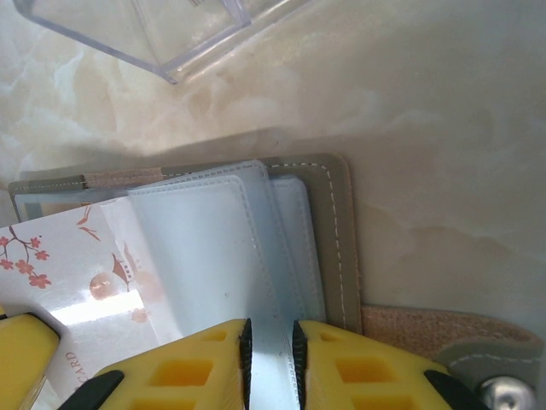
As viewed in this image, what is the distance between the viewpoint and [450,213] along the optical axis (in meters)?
0.072

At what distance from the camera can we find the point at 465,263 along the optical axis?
0.073 metres

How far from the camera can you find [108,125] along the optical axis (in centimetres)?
11.8

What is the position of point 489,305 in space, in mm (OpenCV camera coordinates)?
(47, 21, 73)

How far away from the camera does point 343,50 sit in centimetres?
7.3

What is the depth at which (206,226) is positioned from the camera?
9.5 centimetres

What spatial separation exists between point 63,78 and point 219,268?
0.094 metres

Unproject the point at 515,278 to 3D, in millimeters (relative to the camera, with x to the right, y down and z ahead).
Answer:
(50, 14, 69)

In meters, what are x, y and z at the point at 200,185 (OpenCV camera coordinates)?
(-0.020, -0.006, 0.092)

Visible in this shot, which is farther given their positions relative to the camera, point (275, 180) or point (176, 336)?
point (176, 336)

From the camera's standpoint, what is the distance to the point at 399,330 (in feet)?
0.278

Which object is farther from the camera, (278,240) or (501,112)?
(278,240)

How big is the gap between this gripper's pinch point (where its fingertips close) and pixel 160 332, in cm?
4.8

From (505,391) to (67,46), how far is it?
0.541 feet

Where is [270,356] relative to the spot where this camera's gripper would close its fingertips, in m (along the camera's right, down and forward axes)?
(-0.001, 0.009, 0.007)

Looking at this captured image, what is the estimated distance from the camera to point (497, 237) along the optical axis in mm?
68

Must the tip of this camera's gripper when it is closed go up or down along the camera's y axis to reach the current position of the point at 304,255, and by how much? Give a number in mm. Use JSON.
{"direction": "up", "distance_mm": 23}

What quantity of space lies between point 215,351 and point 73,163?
10.5 cm

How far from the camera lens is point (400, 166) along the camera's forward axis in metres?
0.074

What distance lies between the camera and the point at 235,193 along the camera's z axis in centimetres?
8.8

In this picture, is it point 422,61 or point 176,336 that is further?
point 176,336

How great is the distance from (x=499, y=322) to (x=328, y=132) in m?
0.057

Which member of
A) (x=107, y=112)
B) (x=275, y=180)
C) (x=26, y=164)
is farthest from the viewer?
(x=26, y=164)

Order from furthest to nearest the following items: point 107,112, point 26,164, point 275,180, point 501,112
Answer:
point 26,164 > point 107,112 > point 275,180 > point 501,112

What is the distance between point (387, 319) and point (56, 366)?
12.8cm

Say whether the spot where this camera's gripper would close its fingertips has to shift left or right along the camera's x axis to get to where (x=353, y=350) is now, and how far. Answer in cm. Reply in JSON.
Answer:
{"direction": "right", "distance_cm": 1.6}

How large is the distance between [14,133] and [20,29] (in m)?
0.047
